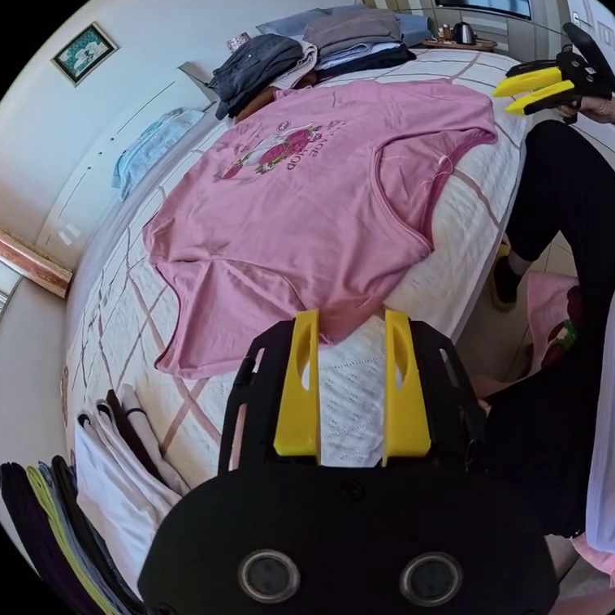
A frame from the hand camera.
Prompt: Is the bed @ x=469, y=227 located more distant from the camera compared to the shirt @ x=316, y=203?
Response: no

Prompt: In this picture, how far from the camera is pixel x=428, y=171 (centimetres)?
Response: 21.5 centimetres

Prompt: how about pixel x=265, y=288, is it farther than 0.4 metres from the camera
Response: no

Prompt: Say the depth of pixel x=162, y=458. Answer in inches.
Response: 8.5 inches

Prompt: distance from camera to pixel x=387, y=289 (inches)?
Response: 7.7 inches

